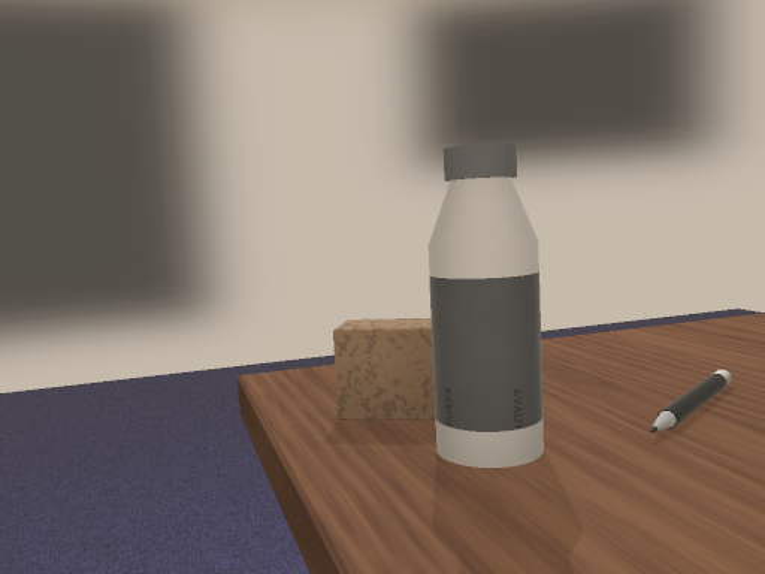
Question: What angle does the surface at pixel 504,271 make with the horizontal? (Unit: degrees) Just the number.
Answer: 89

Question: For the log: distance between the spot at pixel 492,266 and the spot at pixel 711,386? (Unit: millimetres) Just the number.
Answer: 162

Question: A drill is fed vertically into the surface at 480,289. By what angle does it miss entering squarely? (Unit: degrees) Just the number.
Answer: 90

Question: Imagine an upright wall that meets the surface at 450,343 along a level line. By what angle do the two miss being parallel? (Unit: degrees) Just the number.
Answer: 0

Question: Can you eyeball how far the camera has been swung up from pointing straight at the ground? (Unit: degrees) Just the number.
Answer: 84

